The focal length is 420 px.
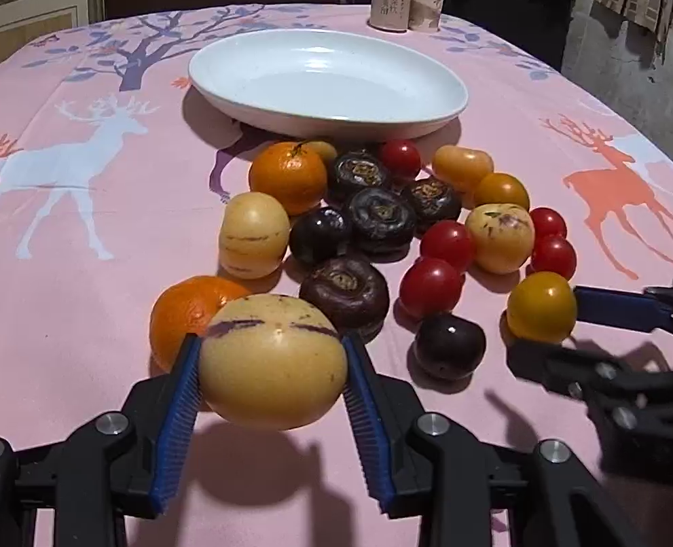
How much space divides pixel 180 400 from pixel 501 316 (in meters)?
0.177

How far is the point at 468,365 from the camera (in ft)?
0.559

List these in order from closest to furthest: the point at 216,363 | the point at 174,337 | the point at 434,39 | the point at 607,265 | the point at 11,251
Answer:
the point at 216,363 → the point at 174,337 → the point at 11,251 → the point at 607,265 → the point at 434,39

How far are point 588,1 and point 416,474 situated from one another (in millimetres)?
2052

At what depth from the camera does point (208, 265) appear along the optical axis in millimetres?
213

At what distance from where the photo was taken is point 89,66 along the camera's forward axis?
0.401 m

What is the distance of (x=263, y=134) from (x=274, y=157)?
0.096 m

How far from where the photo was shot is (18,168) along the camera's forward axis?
245 mm

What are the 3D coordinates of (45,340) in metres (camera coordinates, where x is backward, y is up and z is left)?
(-0.159, -0.034, 0.134)

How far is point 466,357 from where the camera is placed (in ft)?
0.556

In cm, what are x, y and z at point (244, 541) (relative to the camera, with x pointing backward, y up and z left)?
(-12.1, -9.4, 2.8)

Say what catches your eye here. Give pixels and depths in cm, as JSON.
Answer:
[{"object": "paper cup", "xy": [428, 8], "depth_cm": 59.1}, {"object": "orange", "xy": [187, 315], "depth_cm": 14.2}]

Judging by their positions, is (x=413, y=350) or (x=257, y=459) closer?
(x=257, y=459)

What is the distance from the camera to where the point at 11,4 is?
0.872 metres

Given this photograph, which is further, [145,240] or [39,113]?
[39,113]

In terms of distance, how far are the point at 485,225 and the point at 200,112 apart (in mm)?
259

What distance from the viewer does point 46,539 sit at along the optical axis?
0.322ft

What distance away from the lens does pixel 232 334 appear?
9.7 cm
